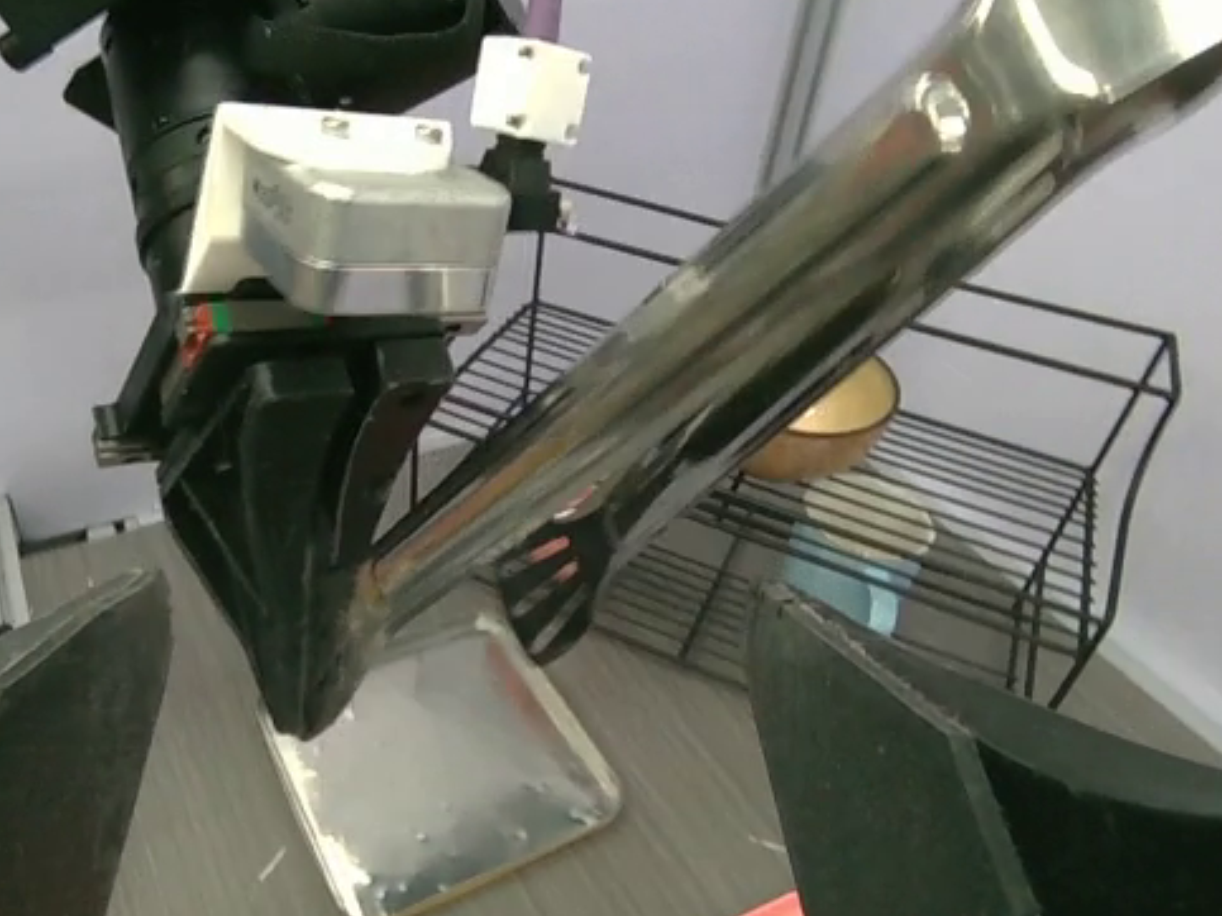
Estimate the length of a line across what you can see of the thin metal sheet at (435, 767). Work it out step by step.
Real size ~ 18.6 cm
Opposite edges: (305, 831), (564, 706)
Size in pixels = sqrt((564 - 305)**2 + (831 - 706)**2) = 288 px
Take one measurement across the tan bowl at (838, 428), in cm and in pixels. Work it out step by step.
Real size ~ 9.5 cm
Opposite edges: (780, 479), (897, 382)
Size in pixels = sqrt((897 - 780)**2 + (479 - 382)**2) = 152 px
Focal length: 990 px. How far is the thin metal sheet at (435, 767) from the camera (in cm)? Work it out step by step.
Distance from the camera = focal length * real size / size in pixels = 990 * 18.6 / 288 = 63.9 cm
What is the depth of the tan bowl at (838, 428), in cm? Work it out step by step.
Distance from the camera = focal length * real size / size in pixels = 990 * 9.5 / 152 = 61.9 cm
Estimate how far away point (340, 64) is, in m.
0.256
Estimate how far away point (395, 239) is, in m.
0.180
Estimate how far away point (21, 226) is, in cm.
67.2
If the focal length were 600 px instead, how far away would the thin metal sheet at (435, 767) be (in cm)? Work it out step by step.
Distance from the camera = focal length * real size / size in pixels = 600 * 18.6 / 288 = 38.8 cm
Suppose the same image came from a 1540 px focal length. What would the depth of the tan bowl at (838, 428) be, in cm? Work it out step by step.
Distance from the camera = focal length * real size / size in pixels = 1540 * 9.5 / 152 = 96.2 cm
